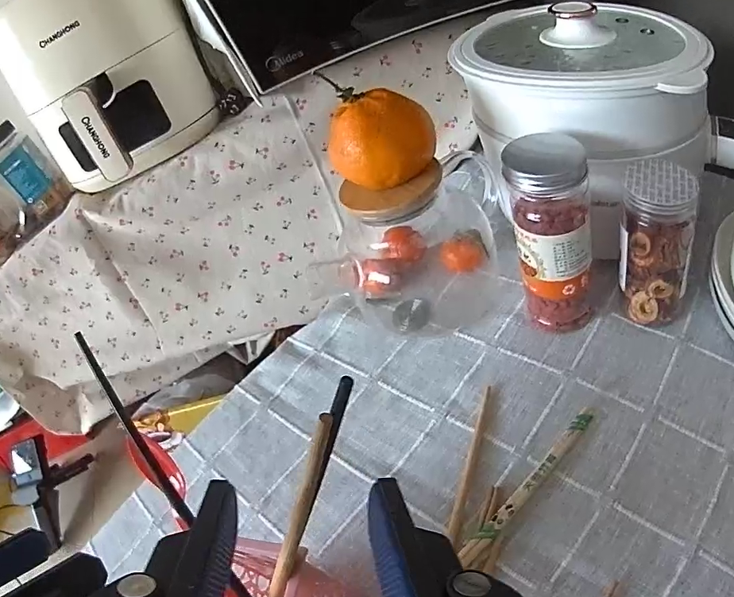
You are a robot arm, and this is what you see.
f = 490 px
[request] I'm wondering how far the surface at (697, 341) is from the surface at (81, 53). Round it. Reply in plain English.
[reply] I get 65 cm.
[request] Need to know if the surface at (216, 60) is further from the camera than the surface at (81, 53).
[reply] Yep.
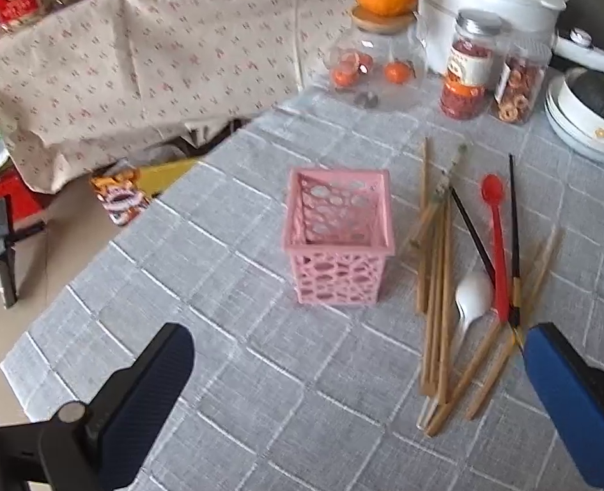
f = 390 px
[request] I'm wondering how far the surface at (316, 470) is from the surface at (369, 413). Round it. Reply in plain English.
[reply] I get 6 cm.
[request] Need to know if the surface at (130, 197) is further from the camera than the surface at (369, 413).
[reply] Yep.
